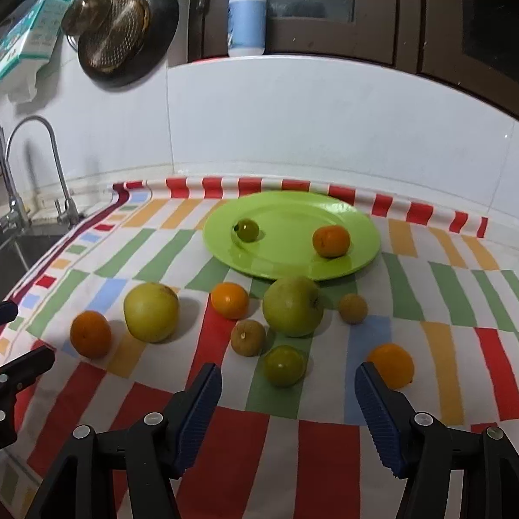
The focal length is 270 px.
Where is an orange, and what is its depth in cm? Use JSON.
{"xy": [331, 241], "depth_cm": 27.0}
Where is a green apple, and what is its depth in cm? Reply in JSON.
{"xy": [293, 306], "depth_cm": 19.3}
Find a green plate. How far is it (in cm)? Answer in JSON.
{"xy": [284, 206], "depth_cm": 37.7}
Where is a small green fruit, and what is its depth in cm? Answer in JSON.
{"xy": [247, 229], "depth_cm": 29.9}
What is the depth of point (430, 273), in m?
0.295
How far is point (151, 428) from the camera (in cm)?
6.6
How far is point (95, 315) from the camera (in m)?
0.177
